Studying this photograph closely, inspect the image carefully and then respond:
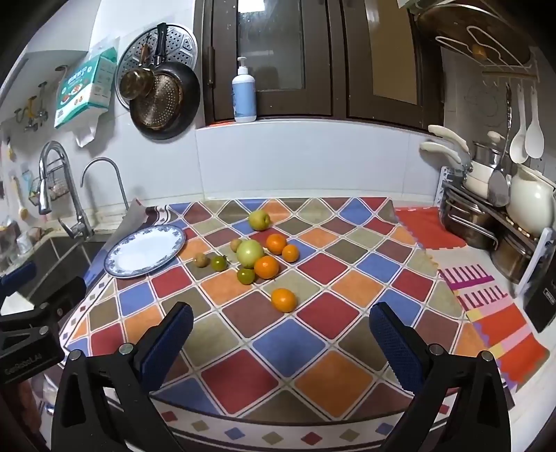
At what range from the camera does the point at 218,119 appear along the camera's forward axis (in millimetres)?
523

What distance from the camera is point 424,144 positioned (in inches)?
17.74

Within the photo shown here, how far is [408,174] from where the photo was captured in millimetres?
524

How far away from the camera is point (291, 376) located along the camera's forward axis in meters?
0.21

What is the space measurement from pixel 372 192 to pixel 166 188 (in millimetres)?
601

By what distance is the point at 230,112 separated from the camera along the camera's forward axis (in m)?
0.51

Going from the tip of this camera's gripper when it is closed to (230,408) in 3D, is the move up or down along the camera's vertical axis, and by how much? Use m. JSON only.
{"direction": "down", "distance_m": 0.141}

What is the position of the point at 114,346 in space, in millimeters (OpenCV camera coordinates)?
(-245, 157, 215)

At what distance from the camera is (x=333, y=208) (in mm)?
541

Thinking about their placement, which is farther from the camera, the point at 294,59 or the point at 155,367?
the point at 294,59

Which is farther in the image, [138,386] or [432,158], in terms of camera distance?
[432,158]

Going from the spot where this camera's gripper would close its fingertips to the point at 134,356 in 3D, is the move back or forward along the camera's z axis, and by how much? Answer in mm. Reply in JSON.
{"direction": "back", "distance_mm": 72}

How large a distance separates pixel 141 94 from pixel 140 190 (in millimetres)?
308

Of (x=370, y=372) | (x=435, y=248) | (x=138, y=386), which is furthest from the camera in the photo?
(x=435, y=248)

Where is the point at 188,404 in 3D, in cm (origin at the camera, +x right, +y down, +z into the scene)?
(-10.1, 18.1, 16.8)

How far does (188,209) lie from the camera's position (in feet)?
1.84

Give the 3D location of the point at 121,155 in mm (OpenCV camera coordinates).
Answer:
(-503, -266, 498)

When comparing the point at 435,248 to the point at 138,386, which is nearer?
the point at 138,386

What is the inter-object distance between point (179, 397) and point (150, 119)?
0.59 m

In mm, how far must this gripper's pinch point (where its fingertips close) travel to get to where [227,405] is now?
158

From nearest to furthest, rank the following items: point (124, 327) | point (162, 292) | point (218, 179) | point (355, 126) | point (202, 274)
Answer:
point (124, 327) → point (162, 292) → point (202, 274) → point (355, 126) → point (218, 179)

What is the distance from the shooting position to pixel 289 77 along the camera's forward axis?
0.47 metres

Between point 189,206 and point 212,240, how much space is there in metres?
0.17

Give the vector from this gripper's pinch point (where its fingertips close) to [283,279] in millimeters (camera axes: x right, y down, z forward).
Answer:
(3, 30, 223)

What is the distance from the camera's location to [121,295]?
0.31 m

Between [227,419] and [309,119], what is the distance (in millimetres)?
624

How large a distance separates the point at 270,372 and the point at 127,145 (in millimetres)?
688
